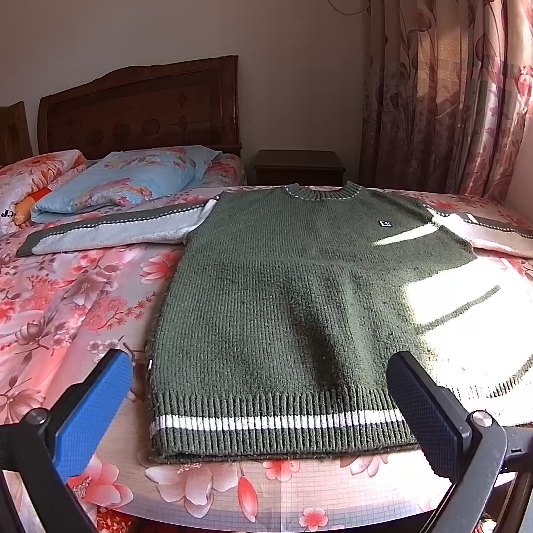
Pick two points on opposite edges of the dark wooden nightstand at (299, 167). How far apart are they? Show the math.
True size ≈ 48.6 cm
Endpoints: (253, 166), (345, 168)
Size in pixels = √((345 − 253)² + (168 − 166)²) = 92 px
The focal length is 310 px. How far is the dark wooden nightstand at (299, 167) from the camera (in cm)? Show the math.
Depth = focal length × true size / size in pixels = 310 × 48.6 / 92 = 163.8 cm
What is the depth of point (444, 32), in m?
0.603
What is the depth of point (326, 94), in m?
1.593
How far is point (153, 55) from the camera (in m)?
1.506
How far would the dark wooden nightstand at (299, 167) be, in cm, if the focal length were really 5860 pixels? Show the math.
Depth = focal length × true size / size in pixels = 5860 × 48.6 / 92 = 3095.6 cm
